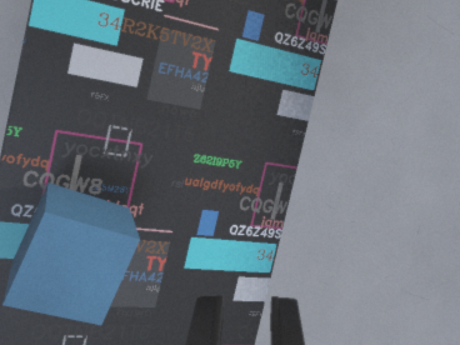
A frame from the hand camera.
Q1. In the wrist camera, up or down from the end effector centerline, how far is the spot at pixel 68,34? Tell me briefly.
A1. That's 4.9 centimeters up, gripper frame.

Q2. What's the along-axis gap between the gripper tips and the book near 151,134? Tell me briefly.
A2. That'd be 11.7 centimeters.

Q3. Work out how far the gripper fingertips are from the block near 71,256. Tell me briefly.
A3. Around 9.8 centimeters to the block near 71,256.

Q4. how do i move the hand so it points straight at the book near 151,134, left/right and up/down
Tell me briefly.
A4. The offset is 4.8 centimeters to the left and 0.0 centimeters up.

